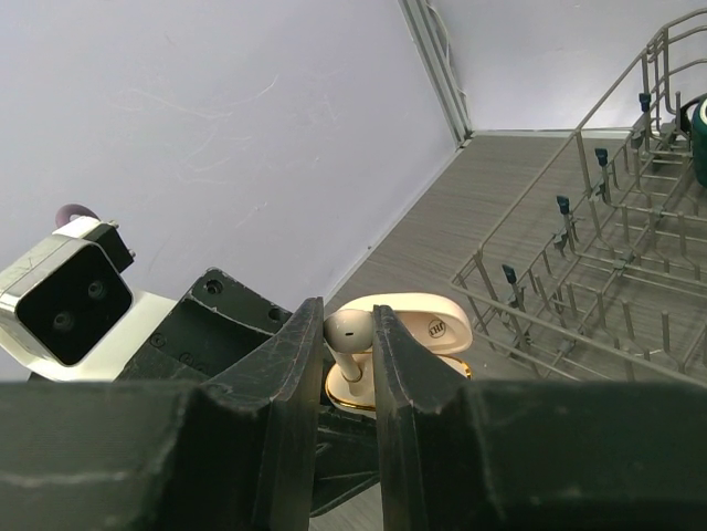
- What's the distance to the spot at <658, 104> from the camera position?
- about 537 mm
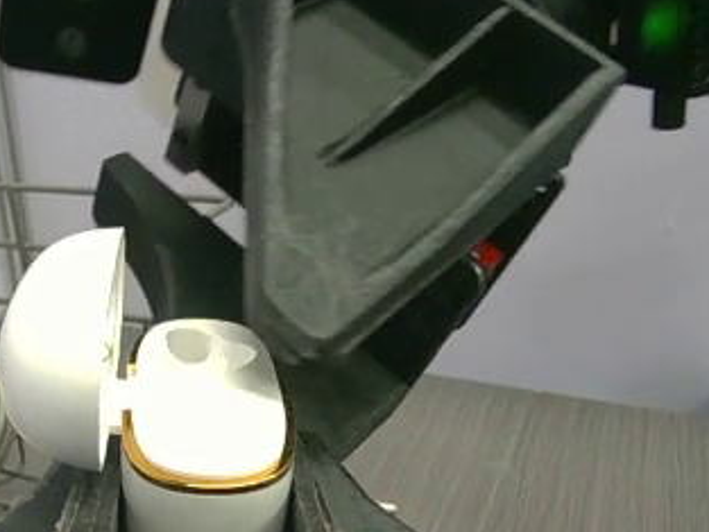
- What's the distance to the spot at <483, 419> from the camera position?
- about 731 mm
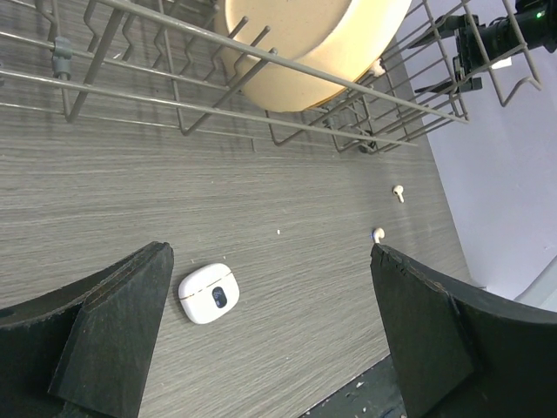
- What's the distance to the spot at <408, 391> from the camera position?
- about 110 mm
